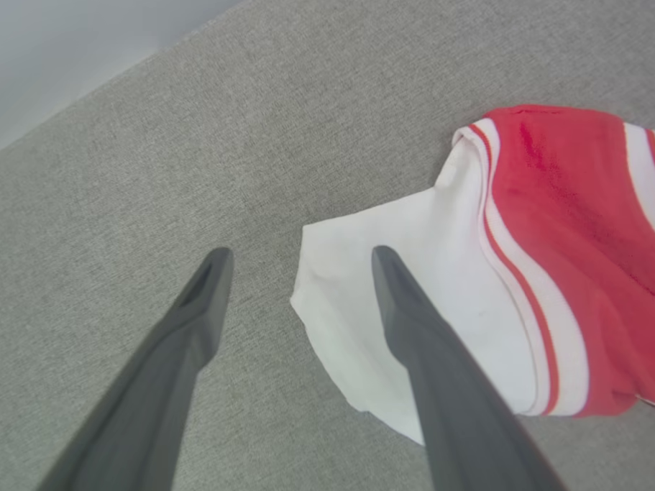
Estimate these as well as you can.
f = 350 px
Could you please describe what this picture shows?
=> The picture shows two dark gripper fingers above a grey textured surface, on which a crumpled red and white piece of fabric with striped bands is lying.
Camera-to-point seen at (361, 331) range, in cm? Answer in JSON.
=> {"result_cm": 16.9}
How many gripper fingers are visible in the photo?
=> Two gripper fingers are visible.
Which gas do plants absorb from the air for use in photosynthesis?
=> Carbon dioxide.
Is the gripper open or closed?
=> The gripper is open.
